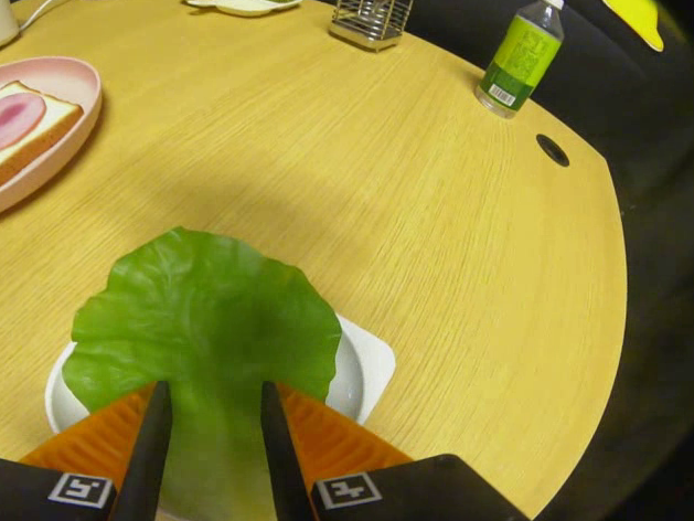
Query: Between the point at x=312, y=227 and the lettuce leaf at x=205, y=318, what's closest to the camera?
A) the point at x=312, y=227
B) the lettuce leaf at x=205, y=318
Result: B
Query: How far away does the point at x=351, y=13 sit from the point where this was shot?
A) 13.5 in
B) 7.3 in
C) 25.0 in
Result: A
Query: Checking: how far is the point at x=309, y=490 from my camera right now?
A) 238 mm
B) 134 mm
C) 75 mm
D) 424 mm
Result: C
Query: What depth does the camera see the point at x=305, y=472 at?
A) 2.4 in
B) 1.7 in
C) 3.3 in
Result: C
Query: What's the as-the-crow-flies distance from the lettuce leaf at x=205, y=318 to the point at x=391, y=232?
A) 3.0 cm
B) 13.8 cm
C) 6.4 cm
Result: B
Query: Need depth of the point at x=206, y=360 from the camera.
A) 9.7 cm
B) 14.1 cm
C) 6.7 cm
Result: B
